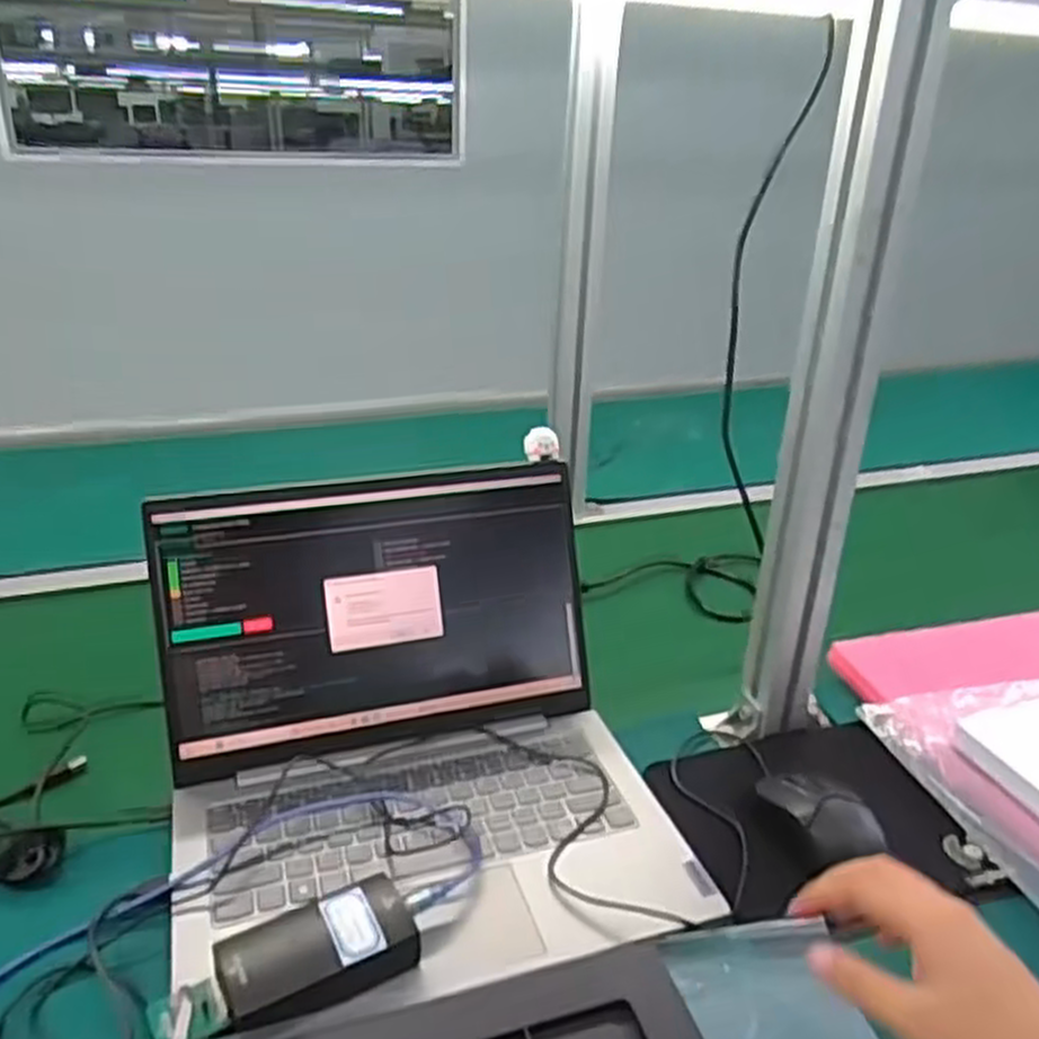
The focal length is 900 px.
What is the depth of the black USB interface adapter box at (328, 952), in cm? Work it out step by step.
Opposite edges: (221, 995), (413, 915)
True size: about 11.4 cm
Size in pixels = sqrt((413 - 221)^2 + (995 - 915)^2) = 208 px
Depth = focal length * true size / size in pixels = 900 * 11.4 / 208 = 49.3 cm
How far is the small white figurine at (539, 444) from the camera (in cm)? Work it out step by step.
Opposite edges: (522, 444), (559, 444)
True size: about 2.9 cm
Size in pixels = 559 - 522 = 37 px
Depth = focal length * true size / size in pixels = 900 * 2.9 / 37 = 70.5 cm
